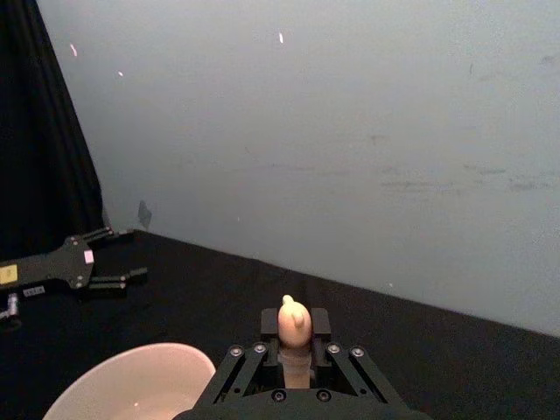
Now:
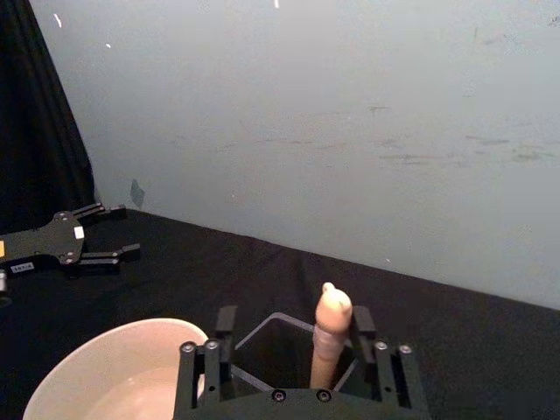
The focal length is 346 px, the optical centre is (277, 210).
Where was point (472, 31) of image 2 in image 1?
[467, 68]
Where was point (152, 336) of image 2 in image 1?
[158, 361]
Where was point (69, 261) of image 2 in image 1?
[79, 285]
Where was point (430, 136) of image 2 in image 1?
[430, 165]
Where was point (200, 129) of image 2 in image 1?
[207, 154]
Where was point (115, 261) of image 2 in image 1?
[123, 285]
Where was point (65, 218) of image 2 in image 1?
[75, 242]
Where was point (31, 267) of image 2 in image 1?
[42, 291]
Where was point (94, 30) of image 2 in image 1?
[108, 59]
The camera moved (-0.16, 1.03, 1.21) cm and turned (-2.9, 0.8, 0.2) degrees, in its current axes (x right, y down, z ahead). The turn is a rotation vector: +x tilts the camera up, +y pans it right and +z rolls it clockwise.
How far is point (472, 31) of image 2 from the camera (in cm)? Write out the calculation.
Match in image 1: (467, 68)
Lens distortion: small
Without the rotation = (467, 68) rotated by (2.9, -0.8, -0.2) degrees = (464, 48)
Shift in y = 48 − 31 = 17 px
Pixels from centre = 48 − 210 = -162 px
Depth = (focal length × move down − pixels from centre × move ahead) ÷ shift = (346 × 1.03 − (-162) × 1.21) ÷ 17 = (356.38 − (-196.02)) ÷ 17 = 552.4 ÷ 17 = 32.5 cm
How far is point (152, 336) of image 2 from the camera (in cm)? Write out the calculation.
Match in image 1: (158, 361)
Lens distortion: small
Without the rotation = (158, 361) rotated by (2.9, -0.8, -0.2) degrees = (156, 342)
Shift in y = 342 − 336 = 6 px, too small to triangulate
Depth ≈ 31.6 cm
